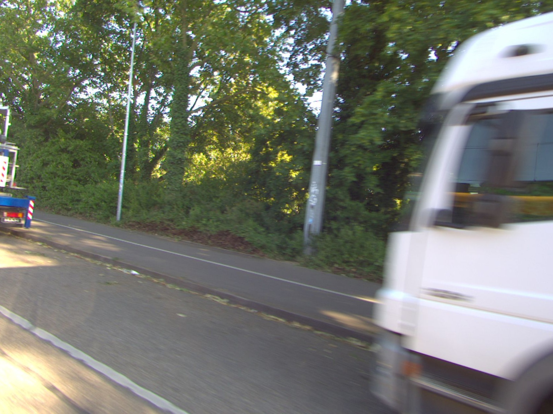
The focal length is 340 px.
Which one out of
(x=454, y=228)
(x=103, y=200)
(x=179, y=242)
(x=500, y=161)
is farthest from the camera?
(x=103, y=200)

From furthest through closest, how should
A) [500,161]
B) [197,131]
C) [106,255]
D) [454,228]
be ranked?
[197,131] > [106,255] > [454,228] > [500,161]

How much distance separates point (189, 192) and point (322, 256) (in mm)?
6382

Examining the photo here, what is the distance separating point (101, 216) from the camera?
14.0 meters

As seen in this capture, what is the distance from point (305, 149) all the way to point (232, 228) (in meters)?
3.21

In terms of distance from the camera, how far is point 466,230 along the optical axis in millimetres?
2050

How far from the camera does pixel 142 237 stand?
37.0ft

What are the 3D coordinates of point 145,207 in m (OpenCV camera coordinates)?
(-5.41, 0.02, 14.09)

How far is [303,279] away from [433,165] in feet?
18.5

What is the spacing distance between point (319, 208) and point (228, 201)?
3.94 metres

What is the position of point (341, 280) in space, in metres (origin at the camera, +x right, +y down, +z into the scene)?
(1.52, 1.66, 7.92)

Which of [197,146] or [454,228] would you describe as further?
[197,146]

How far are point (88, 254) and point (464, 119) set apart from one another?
8.21m

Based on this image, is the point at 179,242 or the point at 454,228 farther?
the point at 179,242

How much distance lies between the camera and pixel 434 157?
216 centimetres

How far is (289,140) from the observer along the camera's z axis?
497 inches

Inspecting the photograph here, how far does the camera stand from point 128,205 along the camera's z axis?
13.8 metres

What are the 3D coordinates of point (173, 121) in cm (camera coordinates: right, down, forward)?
(-384, -307, 1275)

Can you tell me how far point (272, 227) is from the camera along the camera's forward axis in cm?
1136

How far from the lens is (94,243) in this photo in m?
9.34

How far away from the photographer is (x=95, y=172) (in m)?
17.5

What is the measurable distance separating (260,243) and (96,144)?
594 inches
